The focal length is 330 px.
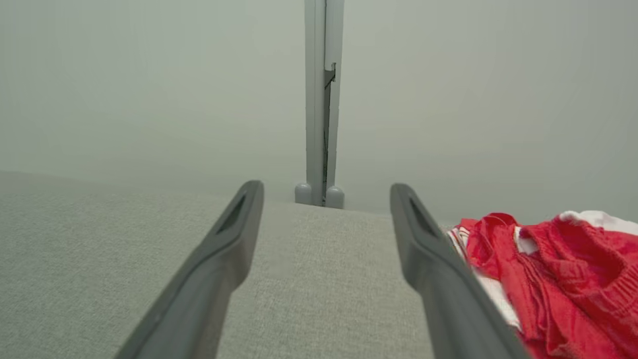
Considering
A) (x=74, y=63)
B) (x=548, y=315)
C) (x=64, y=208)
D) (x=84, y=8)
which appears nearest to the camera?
(x=548, y=315)

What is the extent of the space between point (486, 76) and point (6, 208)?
0.734 metres

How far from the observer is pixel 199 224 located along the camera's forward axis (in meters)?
0.374

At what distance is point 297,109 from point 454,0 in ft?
1.099

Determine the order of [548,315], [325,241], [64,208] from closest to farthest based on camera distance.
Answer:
1. [548,315]
2. [325,241]
3. [64,208]

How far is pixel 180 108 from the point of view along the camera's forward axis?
2.328 feet

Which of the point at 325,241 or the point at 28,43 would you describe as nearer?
the point at 325,241

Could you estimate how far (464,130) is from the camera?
1.974 ft

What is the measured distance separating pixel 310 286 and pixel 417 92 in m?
0.441

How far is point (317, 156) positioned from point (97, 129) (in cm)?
54.3

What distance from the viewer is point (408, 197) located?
0.325ft

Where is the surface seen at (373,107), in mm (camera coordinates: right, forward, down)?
(105, 620, -141)

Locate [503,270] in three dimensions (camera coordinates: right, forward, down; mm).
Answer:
(157, 270, 78)

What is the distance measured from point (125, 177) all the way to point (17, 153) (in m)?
0.344

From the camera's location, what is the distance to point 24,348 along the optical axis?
0.226 metres

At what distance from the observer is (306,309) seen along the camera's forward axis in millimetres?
262

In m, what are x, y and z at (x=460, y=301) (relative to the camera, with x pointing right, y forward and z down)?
(0.030, 0.067, 0.025)

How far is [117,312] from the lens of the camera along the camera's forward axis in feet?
0.839

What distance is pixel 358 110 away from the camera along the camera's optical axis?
62.9cm

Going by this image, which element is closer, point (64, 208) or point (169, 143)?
point (64, 208)

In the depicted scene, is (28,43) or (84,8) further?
(28,43)

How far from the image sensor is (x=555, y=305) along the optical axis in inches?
8.55

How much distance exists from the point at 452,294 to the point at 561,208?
725 mm
